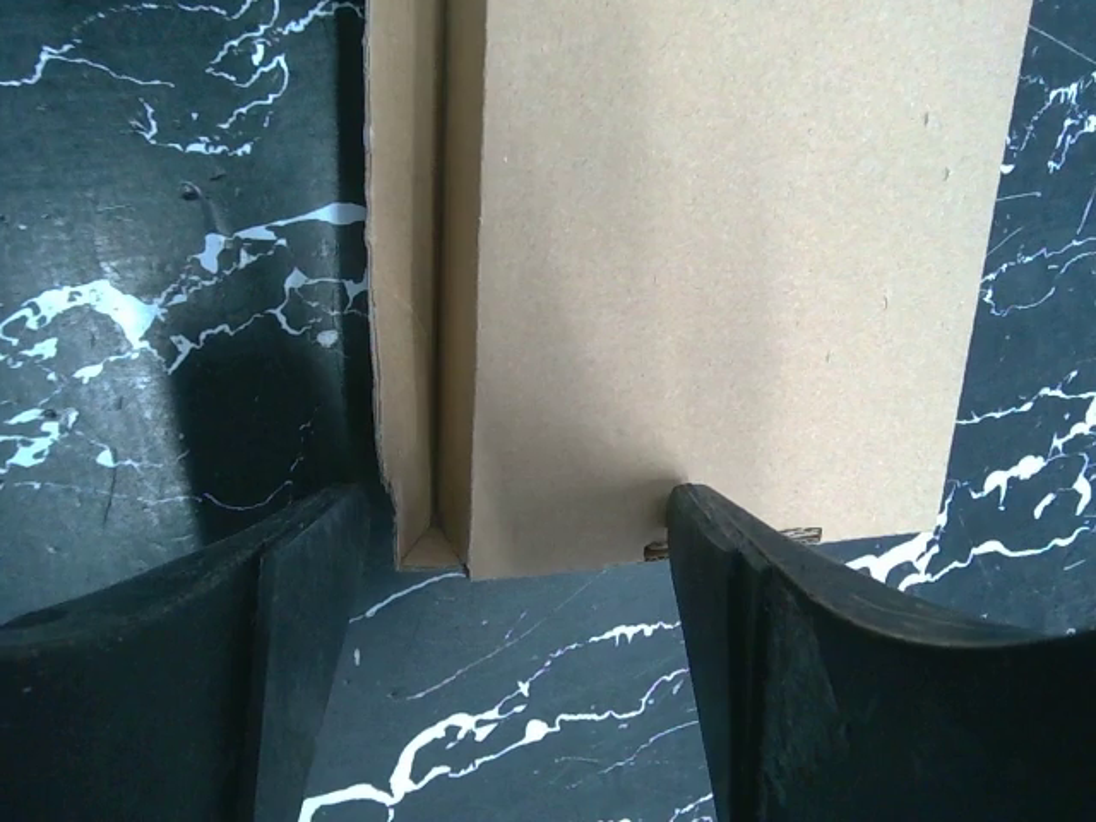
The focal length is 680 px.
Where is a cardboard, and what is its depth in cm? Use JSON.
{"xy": [709, 230], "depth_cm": 13.8}
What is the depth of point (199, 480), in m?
0.147
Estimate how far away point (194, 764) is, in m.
0.077
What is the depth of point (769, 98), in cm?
13.6
